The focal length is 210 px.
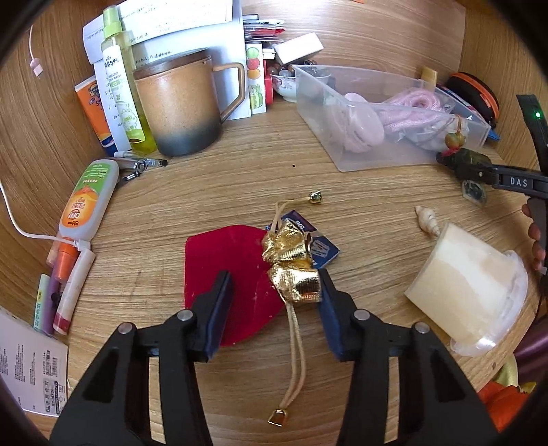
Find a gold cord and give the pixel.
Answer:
(295, 353)

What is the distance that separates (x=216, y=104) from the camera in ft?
0.695

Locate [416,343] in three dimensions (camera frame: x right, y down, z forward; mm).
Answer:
(53, 45, 55)

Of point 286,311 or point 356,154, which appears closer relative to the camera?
point 286,311

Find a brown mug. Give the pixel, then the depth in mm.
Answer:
(182, 110), 177 mm

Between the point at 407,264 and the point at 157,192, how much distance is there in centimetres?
23.1

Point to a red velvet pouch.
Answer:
[223, 261]

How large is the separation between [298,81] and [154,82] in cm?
17.6

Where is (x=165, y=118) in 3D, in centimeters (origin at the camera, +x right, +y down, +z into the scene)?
(-11.2, -10.6, 17.7)

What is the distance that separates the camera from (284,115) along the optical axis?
10.89 inches

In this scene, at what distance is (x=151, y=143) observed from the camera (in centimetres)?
22.8

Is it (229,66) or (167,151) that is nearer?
(229,66)

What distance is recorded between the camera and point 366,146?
172 millimetres

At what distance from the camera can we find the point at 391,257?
137 millimetres

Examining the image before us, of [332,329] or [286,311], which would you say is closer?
[332,329]

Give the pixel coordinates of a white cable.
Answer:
[39,236]

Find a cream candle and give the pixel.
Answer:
(466, 285)

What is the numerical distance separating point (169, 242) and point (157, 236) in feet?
0.047

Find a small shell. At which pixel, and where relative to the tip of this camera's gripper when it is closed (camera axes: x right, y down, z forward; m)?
(426, 220), offset (0.126, -0.037, 0.010)

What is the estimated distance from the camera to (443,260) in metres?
0.081

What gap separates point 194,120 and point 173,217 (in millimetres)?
106

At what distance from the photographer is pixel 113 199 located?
0.611 ft

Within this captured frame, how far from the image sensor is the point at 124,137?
0.228m
